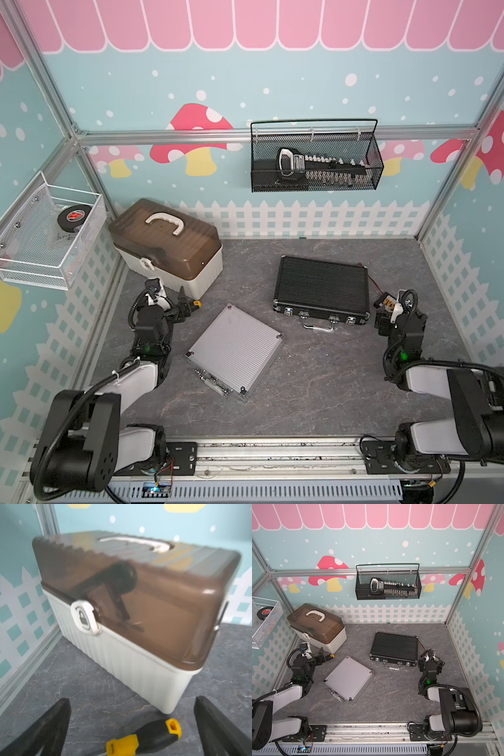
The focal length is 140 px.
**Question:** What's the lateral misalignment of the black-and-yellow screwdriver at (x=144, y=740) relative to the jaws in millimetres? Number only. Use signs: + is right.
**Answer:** 17

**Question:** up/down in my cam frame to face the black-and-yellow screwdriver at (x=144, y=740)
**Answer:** down

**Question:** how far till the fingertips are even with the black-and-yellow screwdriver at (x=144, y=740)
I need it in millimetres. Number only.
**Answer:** 43

